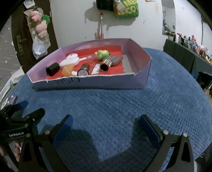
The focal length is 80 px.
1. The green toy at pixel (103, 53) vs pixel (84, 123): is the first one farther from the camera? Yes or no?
yes
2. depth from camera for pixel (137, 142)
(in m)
approximately 0.088 metres
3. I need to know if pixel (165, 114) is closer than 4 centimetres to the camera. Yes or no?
no
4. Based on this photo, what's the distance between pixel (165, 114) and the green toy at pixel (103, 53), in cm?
approximately 23.6 centimetres
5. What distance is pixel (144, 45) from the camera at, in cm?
approximately 102.4 centimetres
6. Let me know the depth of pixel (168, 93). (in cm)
approximately 13.8 centimetres
